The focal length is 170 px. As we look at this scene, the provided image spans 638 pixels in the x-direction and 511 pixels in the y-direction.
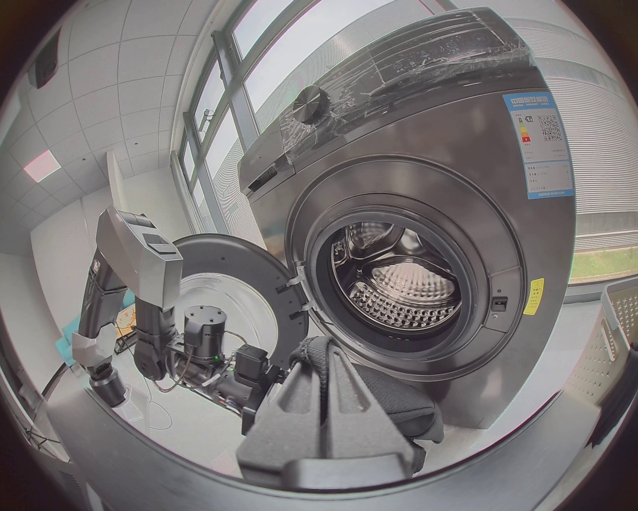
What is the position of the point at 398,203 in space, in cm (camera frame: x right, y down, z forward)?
(10.5, -6.9, 21.3)

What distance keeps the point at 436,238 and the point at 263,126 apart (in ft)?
5.139

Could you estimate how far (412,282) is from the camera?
54.0cm

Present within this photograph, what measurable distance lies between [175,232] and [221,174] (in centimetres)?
209.4

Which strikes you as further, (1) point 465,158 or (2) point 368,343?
(2) point 368,343

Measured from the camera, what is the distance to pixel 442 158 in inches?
5.87

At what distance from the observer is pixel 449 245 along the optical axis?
187 mm

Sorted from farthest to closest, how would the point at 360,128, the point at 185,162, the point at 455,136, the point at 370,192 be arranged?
the point at 185,162
the point at 370,192
the point at 360,128
the point at 455,136

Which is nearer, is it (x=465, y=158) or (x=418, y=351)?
(x=465, y=158)

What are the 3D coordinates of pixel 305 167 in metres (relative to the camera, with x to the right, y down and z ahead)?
(-0.023, -0.146, 0.269)

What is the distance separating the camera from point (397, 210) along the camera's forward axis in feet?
0.702

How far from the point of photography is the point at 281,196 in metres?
0.338

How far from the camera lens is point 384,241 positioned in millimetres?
555

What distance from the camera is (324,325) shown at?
46.1cm

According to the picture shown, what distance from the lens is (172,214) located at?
2.891 metres

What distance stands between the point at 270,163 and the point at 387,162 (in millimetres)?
218

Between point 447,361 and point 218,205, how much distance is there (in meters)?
2.903

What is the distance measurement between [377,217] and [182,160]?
4.334 metres

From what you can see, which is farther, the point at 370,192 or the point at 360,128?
the point at 370,192

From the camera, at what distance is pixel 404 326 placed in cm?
40.4

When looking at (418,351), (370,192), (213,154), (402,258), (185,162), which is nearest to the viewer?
(370,192)

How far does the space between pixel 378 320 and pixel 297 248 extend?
285mm

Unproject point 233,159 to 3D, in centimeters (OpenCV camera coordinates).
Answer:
(-93.8, -104.0, 161.2)
